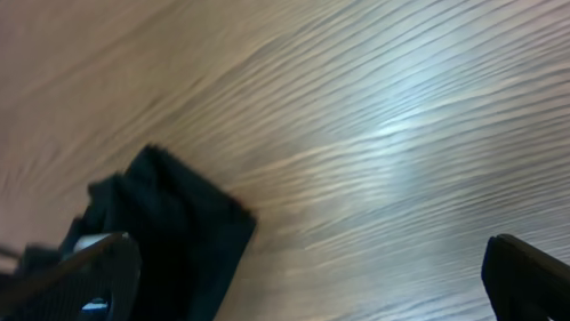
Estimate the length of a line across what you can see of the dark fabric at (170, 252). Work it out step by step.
Physical size ≈ 19.3 cm
Endpoints: (90, 196), (225, 292)
Size in pixels = √((225 - 90)² + (292 - 196)²) = 166 px
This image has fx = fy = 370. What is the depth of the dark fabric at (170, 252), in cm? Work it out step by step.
Distance = focal length · physical size / size in pixels = 370 · 19.3 / 166 = 43.0 cm
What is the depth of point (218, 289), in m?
0.396
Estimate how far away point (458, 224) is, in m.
0.324
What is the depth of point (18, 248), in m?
0.538
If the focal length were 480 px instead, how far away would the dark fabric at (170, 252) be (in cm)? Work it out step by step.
Distance = focal length · physical size / size in pixels = 480 · 19.3 / 166 = 55.8 cm
